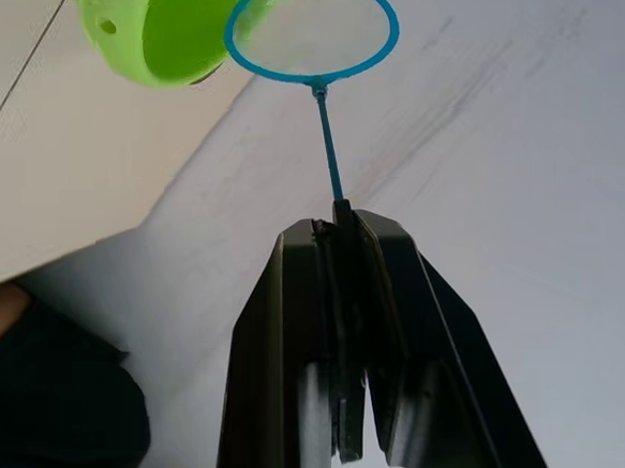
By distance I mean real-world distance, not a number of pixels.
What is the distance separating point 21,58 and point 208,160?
0.414 metres

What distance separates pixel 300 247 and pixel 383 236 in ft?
0.048

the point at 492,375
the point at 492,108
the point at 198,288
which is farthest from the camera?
the point at 198,288

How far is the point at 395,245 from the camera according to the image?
0.073 metres

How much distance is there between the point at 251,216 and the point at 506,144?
1.292ft

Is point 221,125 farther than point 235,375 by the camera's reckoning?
Yes

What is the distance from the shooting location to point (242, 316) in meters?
0.068

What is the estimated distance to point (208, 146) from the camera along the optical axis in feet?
2.179

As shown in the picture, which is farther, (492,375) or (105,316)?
(105,316)

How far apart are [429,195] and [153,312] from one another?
595 mm

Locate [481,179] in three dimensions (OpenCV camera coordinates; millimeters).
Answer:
(227, -74, 566)

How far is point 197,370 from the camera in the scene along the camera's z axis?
0.862 metres

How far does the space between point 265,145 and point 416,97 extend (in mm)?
230

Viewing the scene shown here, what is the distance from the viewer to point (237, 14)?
0.174m

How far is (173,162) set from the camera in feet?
2.089

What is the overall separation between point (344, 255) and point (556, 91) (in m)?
0.557

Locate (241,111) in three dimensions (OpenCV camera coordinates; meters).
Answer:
(-0.106, -0.183, 0.622)

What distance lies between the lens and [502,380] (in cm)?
6.2

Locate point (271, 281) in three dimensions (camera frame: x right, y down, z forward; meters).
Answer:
(-0.007, 0.008, 0.069)

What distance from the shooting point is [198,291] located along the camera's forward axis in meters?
0.807

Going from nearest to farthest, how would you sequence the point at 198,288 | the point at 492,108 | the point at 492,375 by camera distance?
the point at 492,375 < the point at 492,108 < the point at 198,288

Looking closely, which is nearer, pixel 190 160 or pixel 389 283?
pixel 389 283

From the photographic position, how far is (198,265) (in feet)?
2.550
